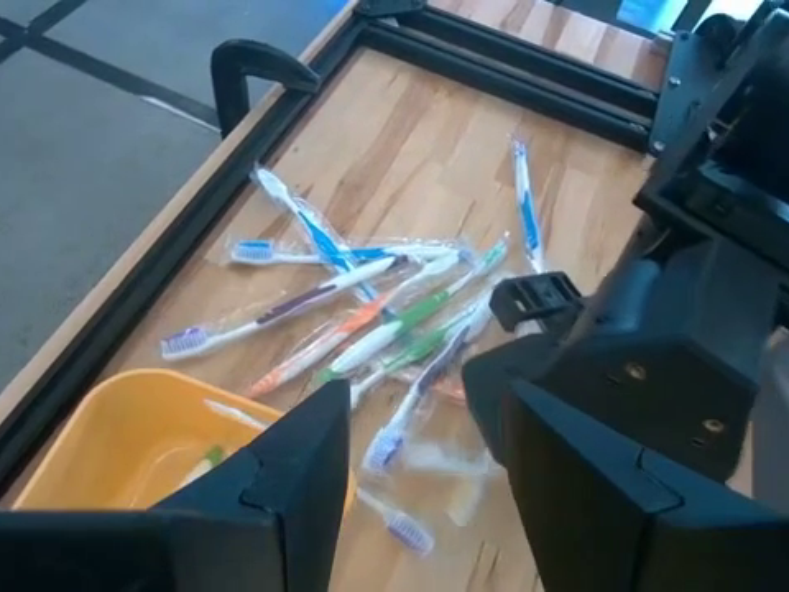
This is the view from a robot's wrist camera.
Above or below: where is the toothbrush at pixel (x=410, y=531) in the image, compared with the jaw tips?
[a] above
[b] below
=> b
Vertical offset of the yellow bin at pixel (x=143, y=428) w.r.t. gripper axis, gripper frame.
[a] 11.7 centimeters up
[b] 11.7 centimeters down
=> b
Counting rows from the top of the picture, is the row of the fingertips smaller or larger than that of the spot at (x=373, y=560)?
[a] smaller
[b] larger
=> a
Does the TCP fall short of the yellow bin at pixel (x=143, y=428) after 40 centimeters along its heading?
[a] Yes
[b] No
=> b
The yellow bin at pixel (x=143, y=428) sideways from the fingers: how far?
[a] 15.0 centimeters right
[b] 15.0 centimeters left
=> b
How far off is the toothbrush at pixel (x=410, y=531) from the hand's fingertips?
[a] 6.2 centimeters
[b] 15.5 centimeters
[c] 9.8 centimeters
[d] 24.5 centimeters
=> d
